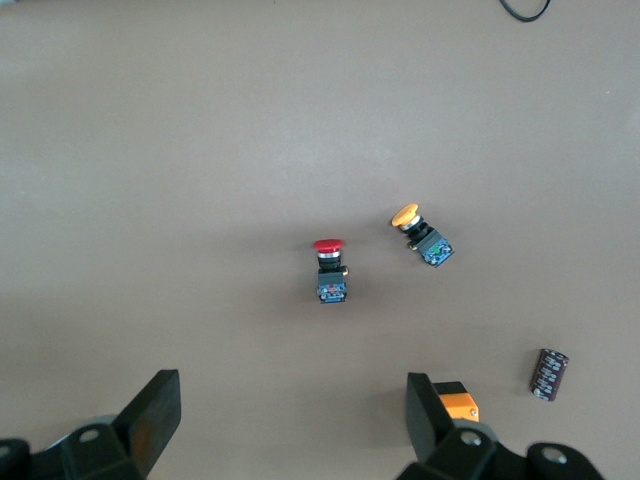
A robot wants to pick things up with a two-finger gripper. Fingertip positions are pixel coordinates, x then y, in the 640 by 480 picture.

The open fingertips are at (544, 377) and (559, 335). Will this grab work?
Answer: No

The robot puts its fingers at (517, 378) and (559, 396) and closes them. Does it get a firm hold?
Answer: Yes

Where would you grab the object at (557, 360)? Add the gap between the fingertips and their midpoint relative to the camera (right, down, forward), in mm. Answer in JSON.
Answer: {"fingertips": [[524, 369], [564, 380]], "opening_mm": 57, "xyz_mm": [301, 181, 521]}

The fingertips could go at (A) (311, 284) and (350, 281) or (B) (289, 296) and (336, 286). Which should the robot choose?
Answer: A

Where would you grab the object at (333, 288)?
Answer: [[311, 270], [354, 268]]

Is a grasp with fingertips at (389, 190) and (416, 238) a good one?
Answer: No

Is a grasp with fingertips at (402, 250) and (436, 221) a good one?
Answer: Yes

